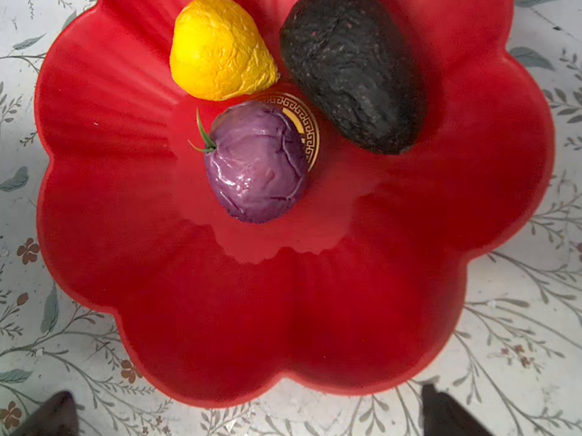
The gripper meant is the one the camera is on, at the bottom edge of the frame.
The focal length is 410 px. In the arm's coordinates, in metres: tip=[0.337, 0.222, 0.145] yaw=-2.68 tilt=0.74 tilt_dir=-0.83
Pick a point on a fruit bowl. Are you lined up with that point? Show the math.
Fruit bowl: at (319, 297)
Spot straight below the gripper: (298, 355)
Offset right in the image ~ 0.008 m
Offset up in the image ~ 0.023 m
Image right, in the arm's axes = (cos(yaw), sin(yaw)) = (cos(-2.68), sin(-2.68)) = (-0.895, -0.445)
Image up, in the arm's axes = (-sin(yaw), cos(yaw)) = (0.445, -0.895)
Move = offset right * image right + offset up * image up = 0.008 * (-0.895, -0.445) + 0.023 * (0.445, -0.895) = (0.003, -0.024) m
New position = tip + move = (0.337, 0.222) + (0.003, -0.024) = (0.340, 0.198) m
Distance to move = sqrt(0.003**2 + (-0.024)**2) = 0.024 m
Lined up (within 0.02 m)? 0.024 >= 0.02, so no
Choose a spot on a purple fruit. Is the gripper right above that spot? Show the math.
Purple fruit: at (255, 150)
Spot straight below the gripper: (298, 355)
Offset right in the image ~ -0.015 m
Offset up in the image ~ 0.086 m
Image right, in the arm's axes = (cos(yaw), sin(yaw)) = (cos(-2.68), sin(-2.68)) = (-0.895, -0.445)
Image up, in the arm's axes = (-sin(yaw), cos(yaw)) = (0.445, -0.895)
Move = offset right * image right + offset up * image up = -0.015 * (-0.895, -0.445) + 0.086 * (0.445, -0.895) = (0.052, -0.070) m
New position = tip + move = (0.337, 0.222) + (0.052, -0.070) = (0.389, 0.152) m
Distance to move = sqrt(0.052**2 + (-0.070)**2) = 0.087 m
Lined up (within 0.02 m)? 0.087 >= 0.02, so no
